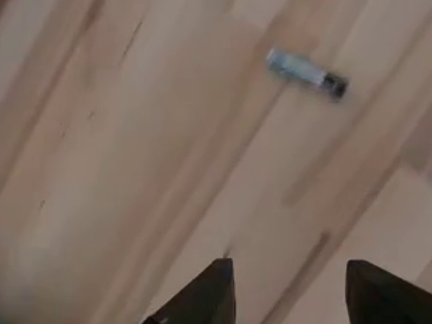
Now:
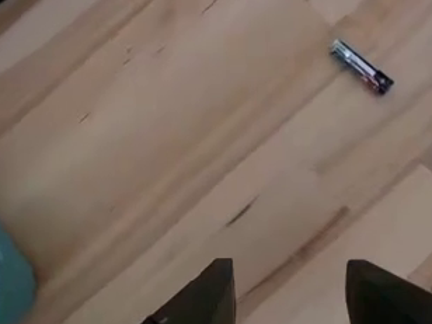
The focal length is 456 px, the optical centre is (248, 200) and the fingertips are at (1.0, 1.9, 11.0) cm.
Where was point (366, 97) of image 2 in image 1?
[323, 103]
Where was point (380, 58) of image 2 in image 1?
[327, 54]
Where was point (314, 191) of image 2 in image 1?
[291, 222]
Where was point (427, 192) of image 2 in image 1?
[412, 194]
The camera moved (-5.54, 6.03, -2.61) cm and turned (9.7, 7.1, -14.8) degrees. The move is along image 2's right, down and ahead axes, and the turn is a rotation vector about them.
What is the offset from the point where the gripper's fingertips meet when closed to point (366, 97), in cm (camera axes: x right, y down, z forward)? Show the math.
Same point in image 1: (323, 103)
Lens distortion: small
With the camera's turn undone = (323, 103) rotated by (-9.7, -7.1, 14.8) degrees = (277, 196)
Shift in y = 196 - 97 = 99 px
Pixels from centre = 196 - 200 = -4 px
Depth = (focal length × move down - pixels from centre × move ahead) / shift = (456 × 6.03 - (-4) × (-2.61)) / 99 = (2749.68 - 10.44) / 99 = 2739.24 / 99 = 27.7 cm
Right of the camera = (x - centre x) × depth / focal length = (366 - 248) × 27.7 / 456 = 7.2 cm
Down from the camera = (y - centre y) × depth / focal length = (97 - 200) × 27.7 / 456 = -6.3 cm
From the fingertips = (right, down, depth) - fingertips = (7.2, -6.3, 27.7) - (1.0, 1.9, 11.0) = (6.2, -8.2, 16.7) cm
Between the fingers? no
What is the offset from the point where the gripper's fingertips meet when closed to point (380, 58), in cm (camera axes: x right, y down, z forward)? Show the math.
Same point in image 1: (327, 54)
Lens distortion: small
With the camera's turn undone = (327, 54) rotated by (-9.7, -7.1, 14.8) degrees = (292, 153)
Shift in y = 153 - 58 = 95 px
Pixels from centre = 153 - 200 = -47 px
Depth = (focal length × move down - pixels from centre × move ahead) / shift = (456 × 6.03 - (-47) × (-2.61)) / 95 = (2749.68 - 122.67) / 95 = 2627.01 / 95 = 27.7 cm
Right of the camera = (x - centre x) × depth / focal length = (380 - 248) × 27.7 / 456 = 8.0 cm
Down from the camera = (y - centre y) × depth / focal length = (58 - 200) × 27.7 / 456 = -8.6 cm
From the fingertips = (right, down, depth) - fingertips = (8.0, -8.6, 27.7) - (1.0, 1.9, 11.0) = (7.0, -10.5, 16.7) cm
Between the fingers? no
